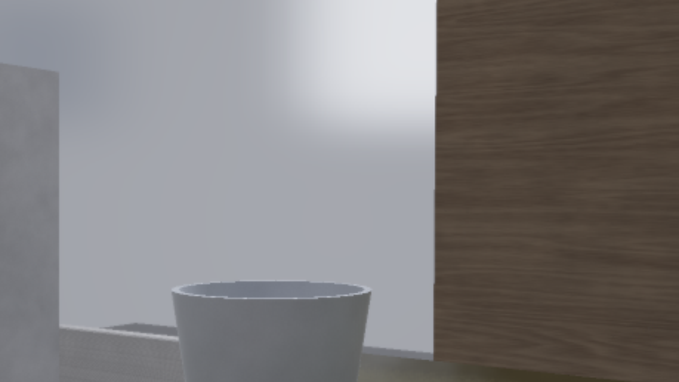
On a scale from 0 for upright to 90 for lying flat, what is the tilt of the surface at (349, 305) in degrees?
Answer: 9
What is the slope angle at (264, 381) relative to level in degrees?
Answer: 81
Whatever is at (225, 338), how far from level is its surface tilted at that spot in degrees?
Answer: 82
